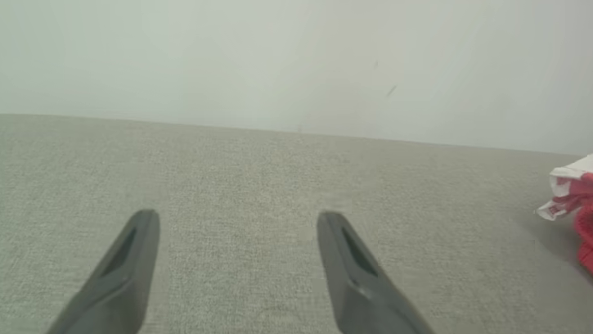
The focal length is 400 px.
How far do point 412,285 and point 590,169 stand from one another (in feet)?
0.467

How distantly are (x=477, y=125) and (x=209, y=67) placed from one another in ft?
1.339

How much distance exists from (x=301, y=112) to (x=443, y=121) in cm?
21.4

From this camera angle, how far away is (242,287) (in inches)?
8.15

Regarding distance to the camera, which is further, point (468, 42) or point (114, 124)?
point (468, 42)

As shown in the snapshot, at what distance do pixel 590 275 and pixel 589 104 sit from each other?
0.490 m

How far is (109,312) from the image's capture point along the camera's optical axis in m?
0.070

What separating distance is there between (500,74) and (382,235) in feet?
1.501

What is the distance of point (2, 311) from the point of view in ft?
0.546

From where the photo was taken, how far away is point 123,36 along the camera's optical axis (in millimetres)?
513

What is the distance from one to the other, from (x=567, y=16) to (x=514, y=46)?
7.1 cm

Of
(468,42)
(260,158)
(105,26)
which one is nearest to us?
(260,158)

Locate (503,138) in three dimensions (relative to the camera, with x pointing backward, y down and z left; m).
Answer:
(-0.675, -0.040, -0.312)

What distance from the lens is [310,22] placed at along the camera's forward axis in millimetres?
550

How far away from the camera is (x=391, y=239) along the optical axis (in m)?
0.266

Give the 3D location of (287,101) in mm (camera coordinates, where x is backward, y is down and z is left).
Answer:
(-592, -93, 15)

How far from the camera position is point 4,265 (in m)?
0.190

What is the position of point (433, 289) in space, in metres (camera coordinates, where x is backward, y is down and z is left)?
(-0.234, 0.069, -0.077)

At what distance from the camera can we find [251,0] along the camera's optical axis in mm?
525

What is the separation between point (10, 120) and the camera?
0.359 m

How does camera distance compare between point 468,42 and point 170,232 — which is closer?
point 170,232

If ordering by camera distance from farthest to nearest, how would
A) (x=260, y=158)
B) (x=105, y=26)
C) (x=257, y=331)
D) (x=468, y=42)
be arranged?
(x=468, y=42) > (x=105, y=26) > (x=260, y=158) > (x=257, y=331)

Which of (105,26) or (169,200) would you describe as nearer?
(169,200)
